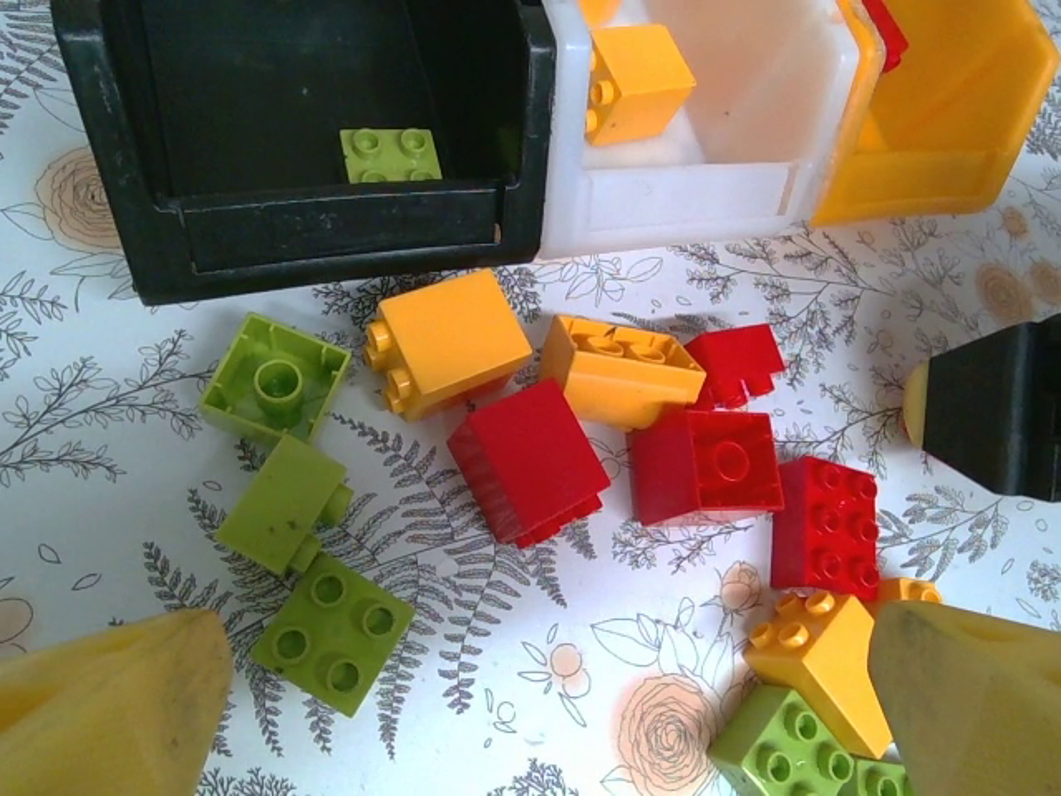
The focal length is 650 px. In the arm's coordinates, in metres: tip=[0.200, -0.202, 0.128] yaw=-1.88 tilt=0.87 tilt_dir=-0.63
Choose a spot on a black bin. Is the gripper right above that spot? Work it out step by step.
Black bin: at (334, 232)
Going straight down, the gripper lands at: (415, 639)
Error right in the image ≈ -0.037 m
Error up in the image ≈ 0.111 m
Image right, in the arm's axes = (cos(yaw), sin(yaw)) = (cos(-1.88), sin(-1.88)) = (-0.304, -0.953)
Image up, in the arm's axes = (-sin(yaw), cos(yaw)) = (0.953, -0.304)
Move = error right × image right + error up × image up = -0.037 × (-0.304, -0.953) + 0.111 × (0.953, -0.304) = (0.117, 0.002) m
Target = tip + move = (0.200, -0.202) + (0.117, 0.002) = (0.317, -0.200) m
Length of the move = √(0.117² + 0.002²) = 0.117 m
Lined up (within 0.02 m)? 0.117 ≥ 0.02, so no
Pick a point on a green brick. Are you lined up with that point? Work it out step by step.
Green brick: at (392, 155)
Going straight down, the gripper lands at: (415, 639)
Error right in the image ≈ -0.020 m
Error up in the image ≈ 0.156 m
Image right, in the arm's axes = (cos(yaw), sin(yaw)) = (cos(-1.88), sin(-1.88)) = (-0.304, -0.953)
Image up, in the arm's axes = (-sin(yaw), cos(yaw)) = (0.953, -0.304)
Move = error right × image right + error up × image up = -0.020 × (-0.304, -0.953) + 0.156 × (0.953, -0.304) = (0.155, -0.028) m
Target = tip + move = (0.200, -0.202) + (0.155, -0.028) = (0.355, -0.230) m
Length of the move = √(0.155² + (-0.028)²) = 0.158 m
Lined up (within 0.02 m)? 0.158 ≥ 0.02, so no
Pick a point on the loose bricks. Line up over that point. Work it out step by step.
Loose bricks: at (531, 456)
Going straight down, the gripper lands at: (415, 639)
Error right in the image ≈ 0.026 m
Error up in the image ≈ 0.051 m
Image right, in the arm's axes = (cos(yaw), sin(yaw)) = (cos(-1.88), sin(-1.88)) = (-0.304, -0.953)
Image up, in the arm's axes = (-sin(yaw), cos(yaw)) = (0.953, -0.304)
Move = error right × image right + error up × image up = 0.026 × (-0.304, -0.953) + 0.051 × (0.953, -0.304) = (0.041, -0.040) m
Target = tip + move = (0.200, -0.202) + (0.041, -0.040) = (0.241, -0.242) m
Length of the move = √(0.041² + (-0.040)²) = 0.057 m
Lined up to begin with (within 0.02 m)? 0.057 ≥ 0.02, so no
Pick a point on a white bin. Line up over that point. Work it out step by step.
White bin: at (663, 196)
Going straight down, the gripper lands at: (415, 639)
Error right in the image ≈ 0.073 m
Error up in the image ≈ 0.147 m
Image right, in the arm's axes = (cos(yaw), sin(yaw)) = (cos(-1.88), sin(-1.88)) = (-0.304, -0.953)
Image up, in the arm's axes = (-sin(yaw), cos(yaw)) = (0.953, -0.304)
Move = error right × image right + error up × image up = 0.073 × (-0.304, -0.953) + 0.147 × (0.953, -0.304) = (0.118, -0.114) m
Target = tip + move = (0.200, -0.202) + (0.118, -0.114) = (0.318, -0.316) m
Length of the move = √(0.118² + (-0.114)²) = 0.164 m
Lined up to begin with (within 0.02 m)? 0.164 ≥ 0.02, so no
